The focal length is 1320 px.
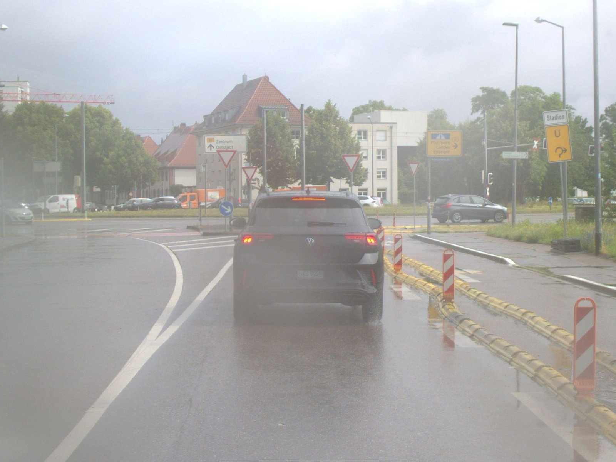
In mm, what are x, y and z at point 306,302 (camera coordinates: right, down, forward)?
(-15, 799, 14760)

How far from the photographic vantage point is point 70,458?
7789 millimetres

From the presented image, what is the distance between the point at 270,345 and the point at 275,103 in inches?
1659

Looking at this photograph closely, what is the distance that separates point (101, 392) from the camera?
10.2 meters

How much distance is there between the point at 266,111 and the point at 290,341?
42.0m

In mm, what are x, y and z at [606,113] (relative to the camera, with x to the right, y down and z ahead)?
(6963, -2721, 30754)

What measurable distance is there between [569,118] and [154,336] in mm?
20156

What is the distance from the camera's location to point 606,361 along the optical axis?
9.42 metres

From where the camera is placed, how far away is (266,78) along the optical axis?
5595 cm

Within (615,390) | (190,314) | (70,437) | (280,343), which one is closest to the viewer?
(70,437)

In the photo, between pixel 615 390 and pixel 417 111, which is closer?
pixel 615 390

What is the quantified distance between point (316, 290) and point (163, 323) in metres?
2.13

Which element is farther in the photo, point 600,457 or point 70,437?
point 600,457

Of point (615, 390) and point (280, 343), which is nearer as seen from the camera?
point (615, 390)

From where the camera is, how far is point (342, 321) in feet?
48.3

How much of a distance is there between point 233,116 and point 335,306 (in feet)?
137

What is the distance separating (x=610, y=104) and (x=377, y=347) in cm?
1780

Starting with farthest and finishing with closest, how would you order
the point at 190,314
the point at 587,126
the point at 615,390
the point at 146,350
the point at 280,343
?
the point at 587,126
the point at 190,314
the point at 280,343
the point at 146,350
the point at 615,390

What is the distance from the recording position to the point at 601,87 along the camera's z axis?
3239cm

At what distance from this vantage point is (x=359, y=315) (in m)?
14.6

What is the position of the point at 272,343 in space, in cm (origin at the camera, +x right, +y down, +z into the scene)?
(-40, 125, 1467)

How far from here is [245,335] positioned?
47.9 ft

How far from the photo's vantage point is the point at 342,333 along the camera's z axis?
14686 millimetres
